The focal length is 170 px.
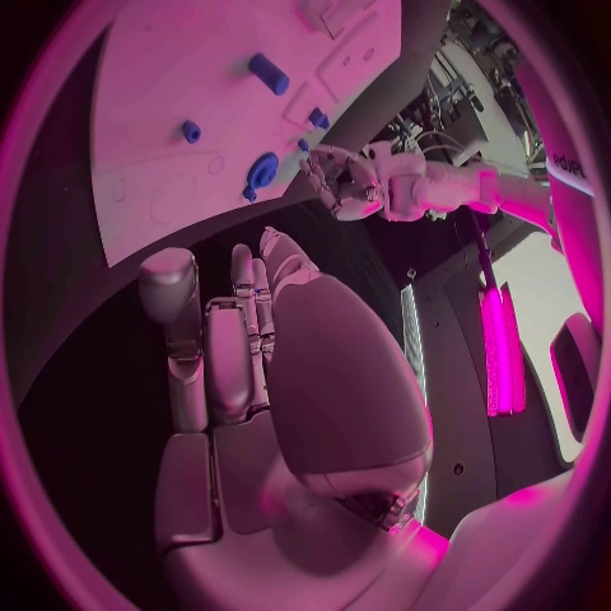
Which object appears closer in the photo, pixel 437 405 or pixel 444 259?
pixel 437 405

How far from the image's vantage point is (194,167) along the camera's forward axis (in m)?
0.15

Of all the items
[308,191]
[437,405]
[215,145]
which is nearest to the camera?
[215,145]

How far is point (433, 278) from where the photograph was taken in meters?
2.43

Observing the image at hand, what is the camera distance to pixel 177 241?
227mm

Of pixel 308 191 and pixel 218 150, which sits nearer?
pixel 218 150

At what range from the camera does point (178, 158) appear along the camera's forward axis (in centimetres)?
12.3

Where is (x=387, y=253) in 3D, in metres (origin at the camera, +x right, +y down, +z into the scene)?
(1.510, -0.702, 2.704)

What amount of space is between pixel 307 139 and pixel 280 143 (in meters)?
0.07

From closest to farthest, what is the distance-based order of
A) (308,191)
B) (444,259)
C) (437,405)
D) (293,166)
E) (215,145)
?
(215,145)
(293,166)
(308,191)
(437,405)
(444,259)

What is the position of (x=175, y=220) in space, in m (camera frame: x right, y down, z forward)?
(-0.171, -0.091, 0.186)

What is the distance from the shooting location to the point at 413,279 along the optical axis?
108.54 inches

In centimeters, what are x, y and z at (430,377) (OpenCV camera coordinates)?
(149.2, 67.0, 156.0)

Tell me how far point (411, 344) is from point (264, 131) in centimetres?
253.8

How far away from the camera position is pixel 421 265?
263.1 centimetres

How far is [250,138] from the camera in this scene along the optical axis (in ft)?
0.58

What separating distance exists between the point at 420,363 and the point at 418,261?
160.1cm

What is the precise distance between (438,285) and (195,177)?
3158mm

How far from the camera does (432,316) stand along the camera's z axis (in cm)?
203.8

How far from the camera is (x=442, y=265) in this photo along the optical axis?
2.43m

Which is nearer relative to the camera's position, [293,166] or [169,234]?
[169,234]

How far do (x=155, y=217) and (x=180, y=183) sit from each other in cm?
4.4

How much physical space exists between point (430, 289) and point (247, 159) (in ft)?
10.09
